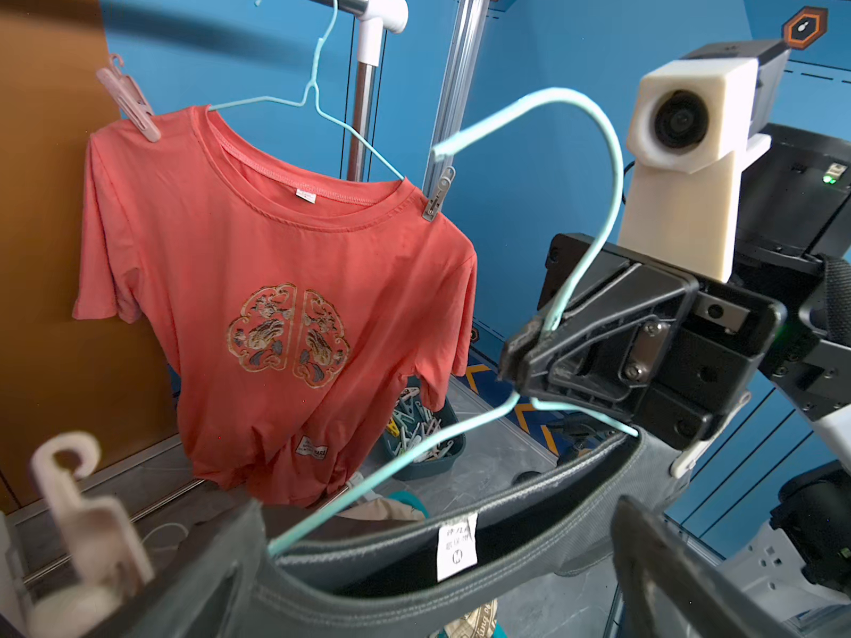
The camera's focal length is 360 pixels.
Query: What is the forward (approach-axis) distance from the jaw tips to the white clothespin located at (x=119, y=83)?
Result: approx. 30.4 cm
Query: lateral offset of the white clothespin located at (x=119, y=83) from the gripper fingers?
Result: 28.2 cm to the left
Query: From what the wrist cam shows, up or down to be dead-on the white clothespin located at (x=119, y=83)?
Result: up
